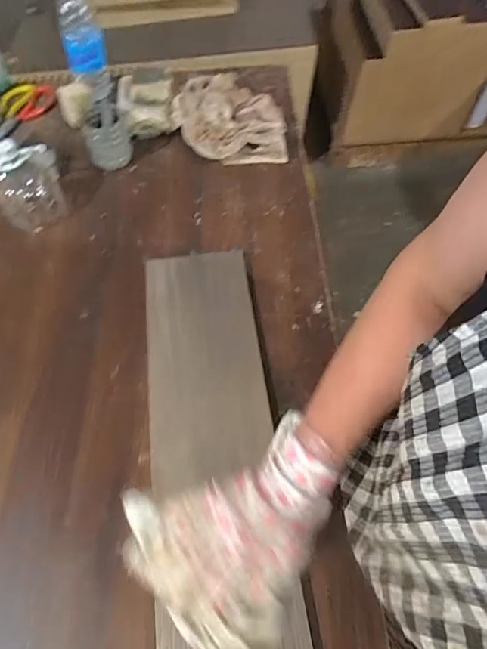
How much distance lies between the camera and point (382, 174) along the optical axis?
177.8 centimetres

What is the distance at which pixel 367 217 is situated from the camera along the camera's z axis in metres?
1.724

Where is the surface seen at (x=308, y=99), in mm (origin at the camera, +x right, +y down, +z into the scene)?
(206, -789, 1608)

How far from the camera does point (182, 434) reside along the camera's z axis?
46.2cm

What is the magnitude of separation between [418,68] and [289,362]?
1412 mm

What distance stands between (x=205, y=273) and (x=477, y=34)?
137.9 centimetres

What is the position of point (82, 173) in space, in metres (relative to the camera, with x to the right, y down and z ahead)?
(-0.281, -0.251, 0.701)

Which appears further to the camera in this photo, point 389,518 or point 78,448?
point 78,448

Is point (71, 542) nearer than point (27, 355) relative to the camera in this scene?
Yes

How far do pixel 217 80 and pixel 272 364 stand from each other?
21.23 inches

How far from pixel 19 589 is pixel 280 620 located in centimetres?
25.6

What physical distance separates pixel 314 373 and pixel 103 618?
1.121 ft

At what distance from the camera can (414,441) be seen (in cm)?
27.3

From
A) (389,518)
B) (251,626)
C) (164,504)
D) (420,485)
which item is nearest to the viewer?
(420,485)

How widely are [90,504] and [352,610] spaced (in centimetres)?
27.8

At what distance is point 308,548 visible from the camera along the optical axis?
0.370m

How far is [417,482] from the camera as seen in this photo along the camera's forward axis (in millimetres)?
265

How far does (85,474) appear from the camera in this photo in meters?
0.444

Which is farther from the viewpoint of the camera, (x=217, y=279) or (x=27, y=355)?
(x=217, y=279)

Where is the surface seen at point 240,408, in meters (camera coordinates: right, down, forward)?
(-0.009, 0.101, 0.488)

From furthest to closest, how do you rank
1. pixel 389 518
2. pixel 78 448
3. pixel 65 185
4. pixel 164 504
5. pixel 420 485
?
pixel 65 185, pixel 78 448, pixel 164 504, pixel 389 518, pixel 420 485

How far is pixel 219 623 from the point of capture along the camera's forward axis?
346mm

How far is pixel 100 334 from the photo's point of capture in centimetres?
53.7
